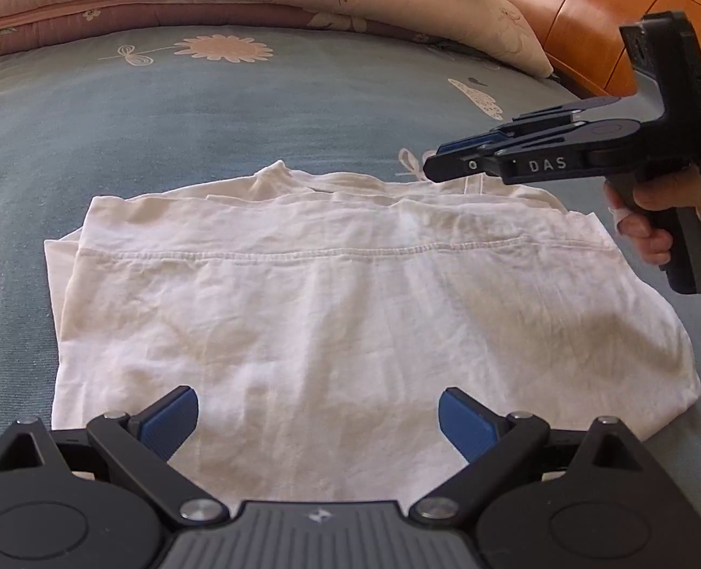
[request] Estimate the true distance between the point at (590,28) and the point at (358,37). Measure in cm.
[reply] 68.8 cm
[request] What's the depth to the point at (590,28), in cm?
[reply] 78.3 cm
[request] Give an estimate of the distance between the point at (152,152) and the point at (583,290). Measure in cm.
[reply] 37.0 cm
[request] How far is it from the point at (7,117) over to the point at (469,320), in cm?
[reply] 50.0 cm
[request] I'd like the distance from the camera to the point at (583,290). Measure in cm.
[reply] 28.9 cm
[request] Where along the depth axis is the point at (469,320), counting from the camera, in cm?
[reply] 24.7 cm
[request] Quick one: depth of the point at (7,117), in cm?
[reply] 29.3 cm
